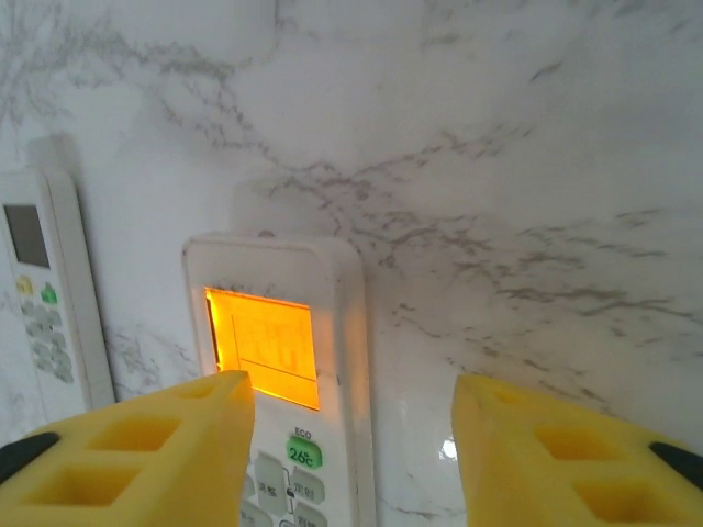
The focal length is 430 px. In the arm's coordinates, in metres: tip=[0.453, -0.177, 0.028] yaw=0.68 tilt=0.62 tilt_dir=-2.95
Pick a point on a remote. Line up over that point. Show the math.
Remote: at (289, 362)
Spot straight below the gripper: (370, 382)
Offset right in the picture ≈ -0.019 m
Offset up in the picture ≈ 0.002 m
Picture right, in the arm's axes = (cos(yaw), sin(yaw)) = (cos(0.68), sin(0.68)) = (0.778, 0.629)
Picture up, in the arm's axes = (-sin(yaw), cos(yaw)) = (-0.629, 0.778)
Move = offset right × picture right + offset up × picture up = -0.019 × (0.778, 0.629) + 0.002 × (-0.629, 0.778) = (-0.016, -0.010) m
Goal = tip + move = (0.453, -0.177) + (-0.016, -0.010) = (0.437, -0.187) m
Length of the move = √((-0.016)² + (-0.010)²) = 0.019 m
Lined up already (within 0.02 m)? 0.019 < 0.02, so yes
